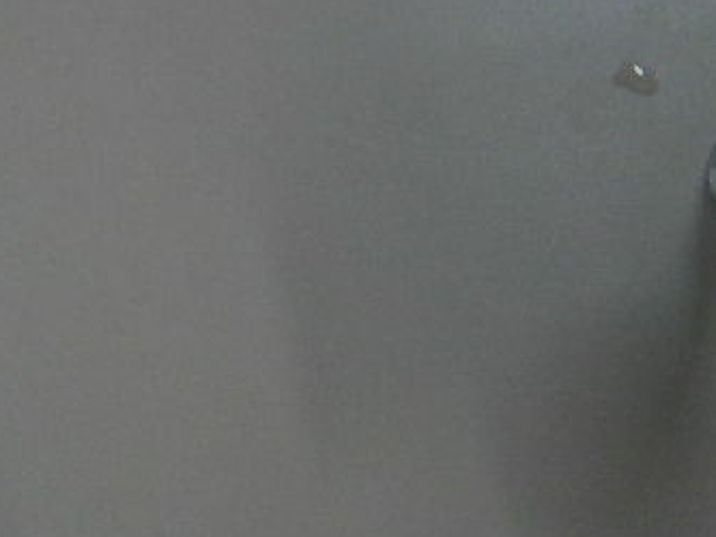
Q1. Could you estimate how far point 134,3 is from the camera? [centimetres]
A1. 30.1 cm

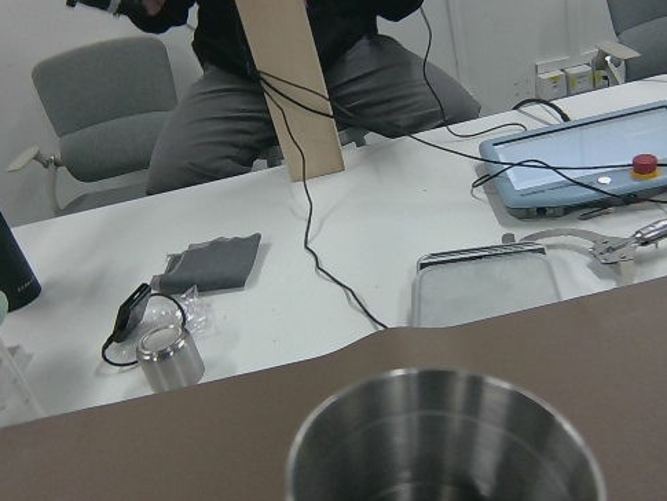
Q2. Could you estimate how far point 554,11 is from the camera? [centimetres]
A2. 225.3 cm

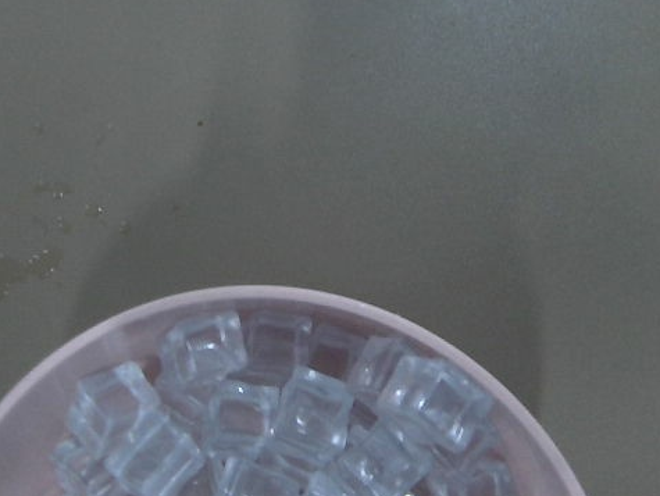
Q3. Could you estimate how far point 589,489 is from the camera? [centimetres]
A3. 28.0 cm

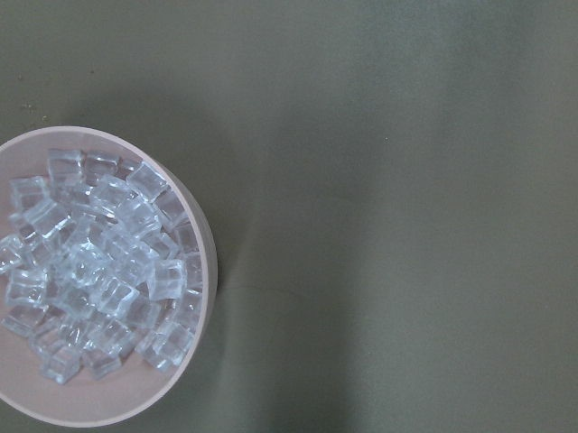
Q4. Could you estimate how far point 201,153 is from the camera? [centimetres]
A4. 35.6 cm

